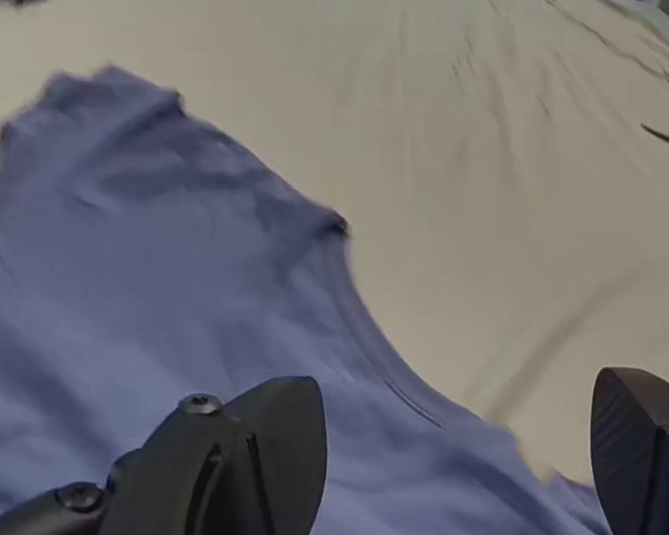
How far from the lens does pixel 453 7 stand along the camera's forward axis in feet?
2.232

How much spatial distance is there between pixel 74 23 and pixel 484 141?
0.586 metres

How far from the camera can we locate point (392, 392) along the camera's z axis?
0.882ft

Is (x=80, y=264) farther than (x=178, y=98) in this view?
No

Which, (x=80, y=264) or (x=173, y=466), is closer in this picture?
(x=173, y=466)

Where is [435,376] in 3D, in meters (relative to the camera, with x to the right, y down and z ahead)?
(0.055, 0.064, 0.275)

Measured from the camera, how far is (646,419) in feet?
0.268

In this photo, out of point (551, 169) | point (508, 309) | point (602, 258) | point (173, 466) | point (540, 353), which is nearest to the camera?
point (173, 466)

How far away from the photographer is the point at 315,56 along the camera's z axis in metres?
0.530

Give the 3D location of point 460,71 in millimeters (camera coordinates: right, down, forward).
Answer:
(141, -227, 521)

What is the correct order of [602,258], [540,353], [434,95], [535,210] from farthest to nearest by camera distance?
[434,95], [535,210], [602,258], [540,353]

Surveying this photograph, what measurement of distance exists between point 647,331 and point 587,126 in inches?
10.49

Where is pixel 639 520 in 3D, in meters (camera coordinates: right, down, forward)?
(0.056, 0.056, 0.080)

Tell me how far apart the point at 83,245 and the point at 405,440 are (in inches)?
9.83

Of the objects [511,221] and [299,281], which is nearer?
[299,281]

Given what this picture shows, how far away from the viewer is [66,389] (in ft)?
0.862

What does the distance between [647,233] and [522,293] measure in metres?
0.141

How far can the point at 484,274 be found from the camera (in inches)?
12.75

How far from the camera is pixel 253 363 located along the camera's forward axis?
28.1 cm

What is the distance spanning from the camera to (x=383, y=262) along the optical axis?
13.07 inches

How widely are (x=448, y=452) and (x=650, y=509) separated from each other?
173 mm

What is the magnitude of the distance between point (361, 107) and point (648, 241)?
29.4 centimetres

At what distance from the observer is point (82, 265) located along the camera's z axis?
321 millimetres
